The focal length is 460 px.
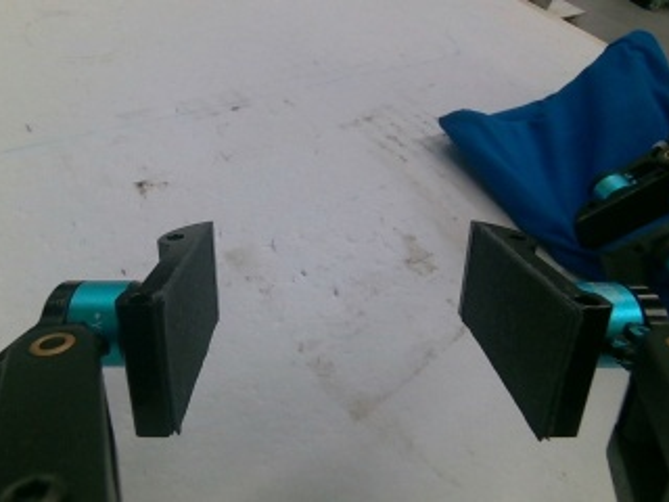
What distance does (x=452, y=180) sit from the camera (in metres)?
0.242

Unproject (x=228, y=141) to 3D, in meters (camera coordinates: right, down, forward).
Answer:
(-0.050, -0.052, 0.213)

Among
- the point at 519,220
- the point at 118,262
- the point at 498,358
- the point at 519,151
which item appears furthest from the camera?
the point at 519,151

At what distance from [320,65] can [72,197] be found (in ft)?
0.595

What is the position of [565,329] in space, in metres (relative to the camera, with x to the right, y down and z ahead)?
(0.038, 0.013, 0.077)

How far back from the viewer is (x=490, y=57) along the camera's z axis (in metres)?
0.376

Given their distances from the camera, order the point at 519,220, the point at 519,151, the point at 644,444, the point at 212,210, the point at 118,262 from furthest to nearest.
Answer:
the point at 519,151 → the point at 519,220 → the point at 212,210 → the point at 118,262 → the point at 644,444

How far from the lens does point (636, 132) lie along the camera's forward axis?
24.8cm

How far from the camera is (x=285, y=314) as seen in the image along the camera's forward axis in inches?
6.22

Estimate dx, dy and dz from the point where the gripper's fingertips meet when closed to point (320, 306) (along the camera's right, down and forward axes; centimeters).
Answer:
(-0.6, 1.3, 5.1)

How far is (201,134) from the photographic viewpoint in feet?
0.691

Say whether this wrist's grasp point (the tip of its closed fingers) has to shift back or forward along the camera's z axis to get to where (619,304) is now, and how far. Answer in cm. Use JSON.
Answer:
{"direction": "back", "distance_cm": 3.1}

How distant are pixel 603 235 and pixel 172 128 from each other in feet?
0.656

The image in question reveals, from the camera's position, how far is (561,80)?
38.5 cm

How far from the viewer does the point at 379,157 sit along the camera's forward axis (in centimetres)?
23.7

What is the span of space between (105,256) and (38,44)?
150mm

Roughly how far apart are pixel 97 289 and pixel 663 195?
0.718ft

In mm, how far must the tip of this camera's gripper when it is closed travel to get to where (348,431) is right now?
52

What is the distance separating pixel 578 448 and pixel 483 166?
0.451 ft

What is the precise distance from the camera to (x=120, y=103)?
0.210 meters

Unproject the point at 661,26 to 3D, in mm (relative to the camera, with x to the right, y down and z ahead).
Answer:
(2430, -1678, 3554)

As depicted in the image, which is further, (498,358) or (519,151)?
(519,151)

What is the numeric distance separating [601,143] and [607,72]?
0.156 ft

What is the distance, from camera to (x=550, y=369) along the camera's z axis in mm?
81

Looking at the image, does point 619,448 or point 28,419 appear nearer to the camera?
point 28,419

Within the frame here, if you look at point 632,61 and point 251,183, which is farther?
point 632,61

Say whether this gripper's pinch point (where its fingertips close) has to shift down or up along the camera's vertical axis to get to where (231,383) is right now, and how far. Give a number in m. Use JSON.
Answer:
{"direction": "down", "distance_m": 0.033}
